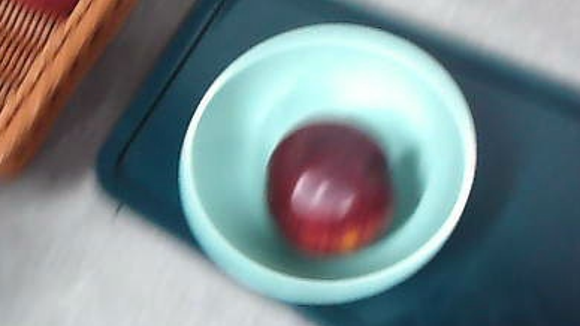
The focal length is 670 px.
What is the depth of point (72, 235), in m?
0.364
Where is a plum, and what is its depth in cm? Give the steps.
Position in the image: (326, 189)
Edges: (330, 121), (330, 254)
Size in pixels = 254 - 121 = 133 px
Real size ~ 5.8 cm
Distance from the camera = focal length * real size / size in pixels = 670 * 5.8 / 133 = 29.2 cm
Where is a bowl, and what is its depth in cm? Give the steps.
Position in the image: (232, 154)
Edges: (263, 293), (392, 35)
Size in pixels = sqrt((392 - 263)**2 + (293 - 35)**2) = 288 px
Real size ~ 12.5 cm
Distance from the camera = focal length * real size / size in pixels = 670 * 12.5 / 288 = 29.1 cm
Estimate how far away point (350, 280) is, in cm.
26.8
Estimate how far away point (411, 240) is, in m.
0.284
